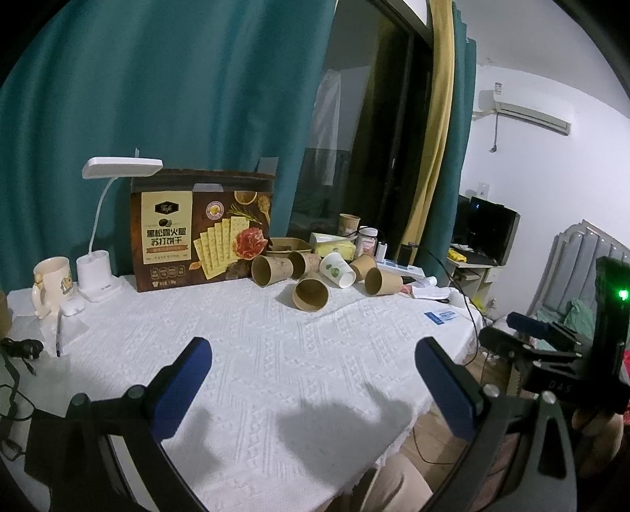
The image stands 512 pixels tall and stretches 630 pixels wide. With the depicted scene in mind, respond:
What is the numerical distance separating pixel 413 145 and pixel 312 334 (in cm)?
120.4

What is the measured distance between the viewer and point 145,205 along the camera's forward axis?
38.5cm

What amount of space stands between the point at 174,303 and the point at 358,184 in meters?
1.255

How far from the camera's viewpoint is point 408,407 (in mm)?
297

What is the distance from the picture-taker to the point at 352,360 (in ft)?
1.271

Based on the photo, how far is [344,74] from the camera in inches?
50.42

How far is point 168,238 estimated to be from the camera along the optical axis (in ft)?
1.451

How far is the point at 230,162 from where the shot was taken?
59.9 cm

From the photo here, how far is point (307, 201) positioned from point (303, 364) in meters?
1.351

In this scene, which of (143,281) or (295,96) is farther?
(295,96)

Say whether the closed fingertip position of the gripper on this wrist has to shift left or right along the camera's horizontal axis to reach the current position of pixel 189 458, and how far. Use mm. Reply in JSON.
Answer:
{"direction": "left", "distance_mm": 132}

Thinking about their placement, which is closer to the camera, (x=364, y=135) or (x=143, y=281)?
(x=143, y=281)

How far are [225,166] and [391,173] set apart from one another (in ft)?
3.158

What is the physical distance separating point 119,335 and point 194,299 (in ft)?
0.615

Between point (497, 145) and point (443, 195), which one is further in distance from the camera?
point (497, 145)

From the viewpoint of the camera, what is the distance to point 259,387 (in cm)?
30.1

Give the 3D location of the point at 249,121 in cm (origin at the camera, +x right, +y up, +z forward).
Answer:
(-17.0, 39.6, 55.1)

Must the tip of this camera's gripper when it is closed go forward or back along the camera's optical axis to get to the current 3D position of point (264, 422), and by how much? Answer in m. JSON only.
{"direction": "forward", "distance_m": 0.119}

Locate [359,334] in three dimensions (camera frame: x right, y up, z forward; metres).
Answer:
(0.093, -0.131, 0.458)

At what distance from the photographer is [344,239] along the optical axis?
738mm

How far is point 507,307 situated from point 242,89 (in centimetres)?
245.5

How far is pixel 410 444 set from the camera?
831 mm

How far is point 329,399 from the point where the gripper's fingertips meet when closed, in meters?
0.230

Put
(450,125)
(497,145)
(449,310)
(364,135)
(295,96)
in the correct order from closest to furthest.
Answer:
(295,96), (449,310), (450,125), (364,135), (497,145)

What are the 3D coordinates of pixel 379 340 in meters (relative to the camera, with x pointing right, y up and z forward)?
(0.132, -0.143, 0.449)

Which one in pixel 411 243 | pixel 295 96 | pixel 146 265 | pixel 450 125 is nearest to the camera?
pixel 146 265

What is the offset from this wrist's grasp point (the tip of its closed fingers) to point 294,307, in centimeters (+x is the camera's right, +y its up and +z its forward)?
(-3.8, -4.9, 38.6)
